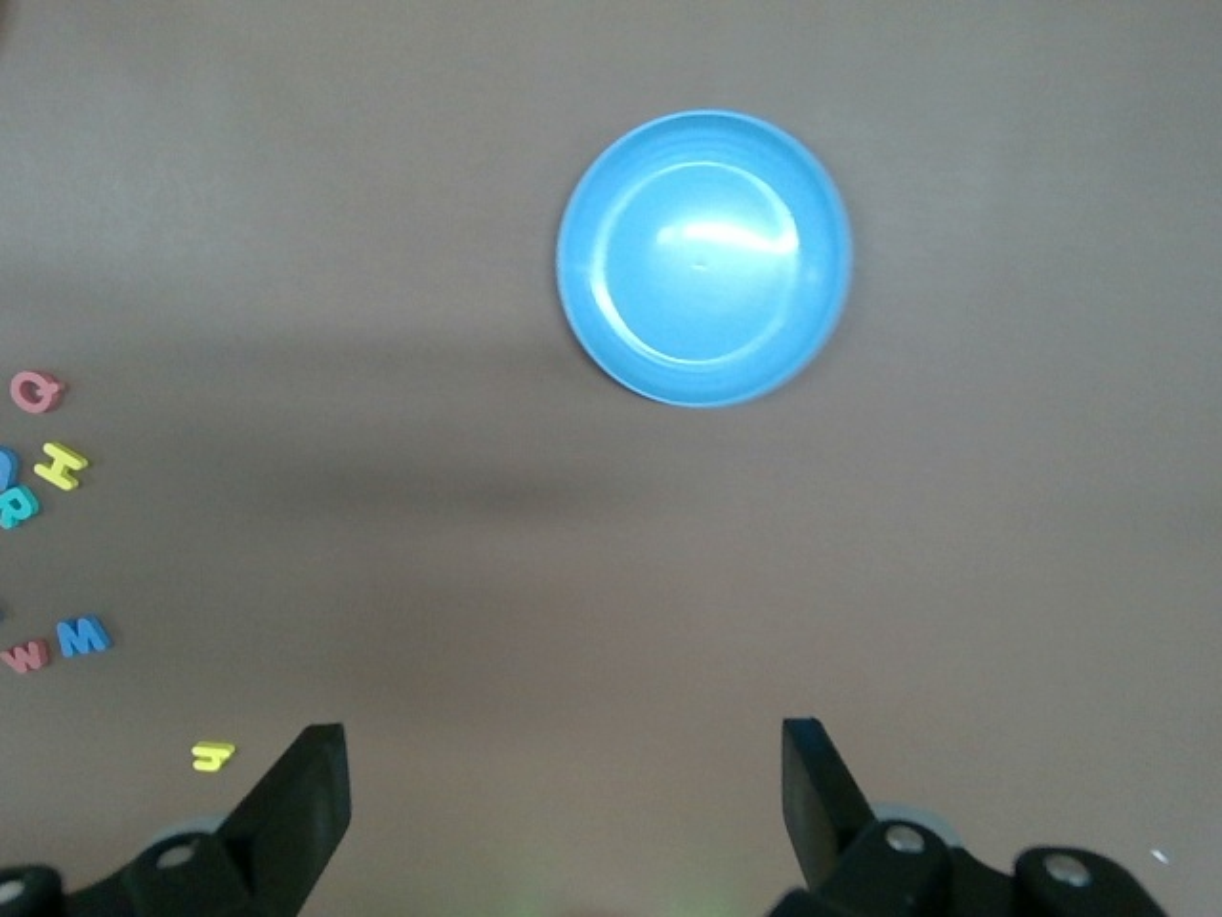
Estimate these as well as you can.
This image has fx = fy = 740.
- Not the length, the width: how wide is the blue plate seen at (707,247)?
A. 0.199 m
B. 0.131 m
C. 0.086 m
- A. 0.199 m
